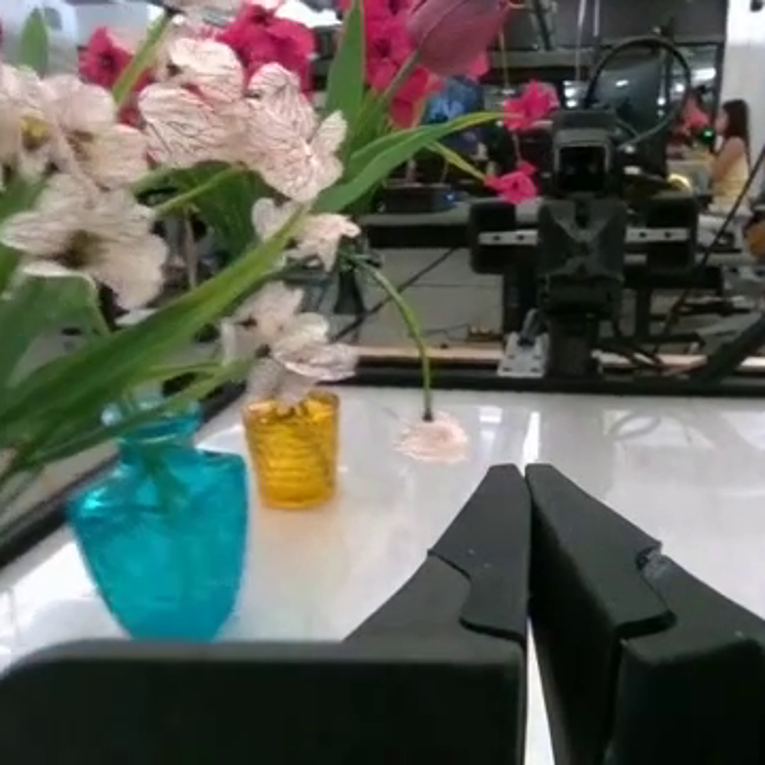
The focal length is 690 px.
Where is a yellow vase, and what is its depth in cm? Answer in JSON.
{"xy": [290, 434], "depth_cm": 51.1}
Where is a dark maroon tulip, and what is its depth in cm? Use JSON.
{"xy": [464, 32], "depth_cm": 30.9}
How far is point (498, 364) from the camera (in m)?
0.786
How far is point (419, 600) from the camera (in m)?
0.066
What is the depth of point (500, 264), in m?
0.598
